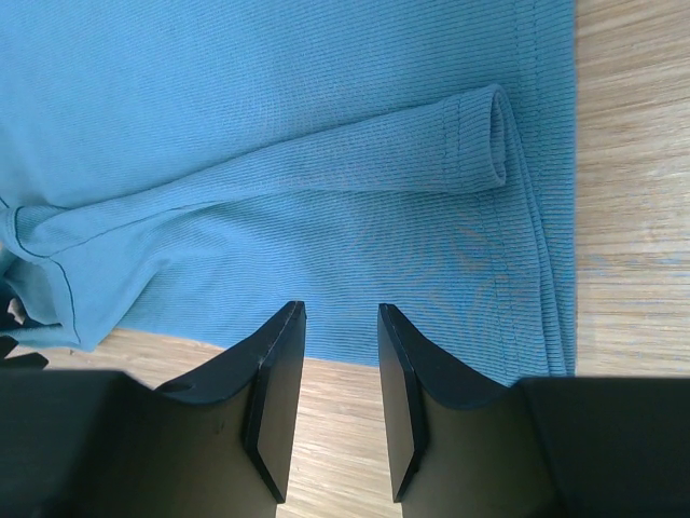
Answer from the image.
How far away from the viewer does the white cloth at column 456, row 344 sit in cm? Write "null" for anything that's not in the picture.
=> null
Give a pixel on the teal cloth, and its distance along the optical axis in cm. Write "null" for anything that's not in the picture.
=> column 271, row 163, 19.6 cm
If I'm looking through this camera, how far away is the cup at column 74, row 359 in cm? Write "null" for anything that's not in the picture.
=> null
Given 6.3 cm, is the spot at pixel column 540, row 164 nearer the camera than that?
=> no
Along the viewing direction, how far away is the spot at pixel column 382, row 226 in cm?
=> 18.1 cm
